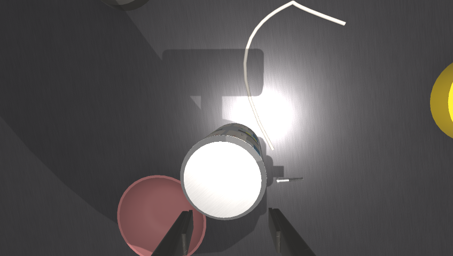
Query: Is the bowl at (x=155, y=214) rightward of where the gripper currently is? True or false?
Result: False.
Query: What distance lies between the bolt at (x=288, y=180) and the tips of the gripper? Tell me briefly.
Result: roughly 169 mm
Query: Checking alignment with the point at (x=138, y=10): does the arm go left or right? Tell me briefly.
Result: left
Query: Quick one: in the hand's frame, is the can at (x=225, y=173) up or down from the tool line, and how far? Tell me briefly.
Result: Around 11 mm up, I think.
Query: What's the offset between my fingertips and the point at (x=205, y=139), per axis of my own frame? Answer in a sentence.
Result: It needs 18 mm to the left, 35 mm up and 47 mm forward.
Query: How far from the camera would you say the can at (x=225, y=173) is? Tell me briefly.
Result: About 166 mm from the camera.
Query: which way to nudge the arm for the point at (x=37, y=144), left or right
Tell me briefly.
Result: My answer: left.
